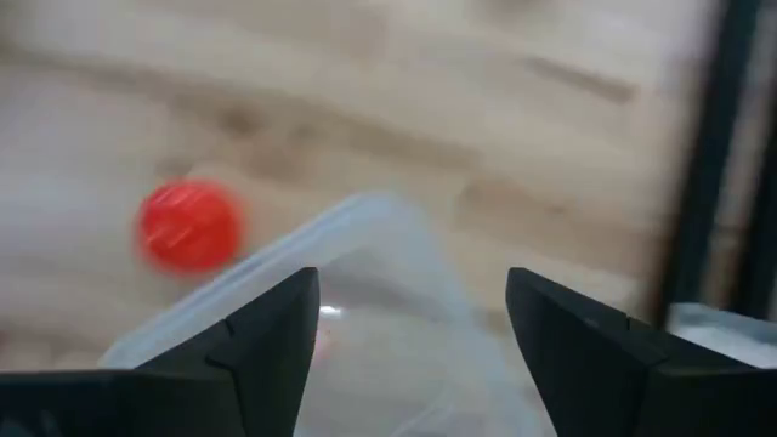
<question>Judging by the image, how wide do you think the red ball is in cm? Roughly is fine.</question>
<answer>6</answer>
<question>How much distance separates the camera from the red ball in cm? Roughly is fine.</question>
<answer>25</answer>
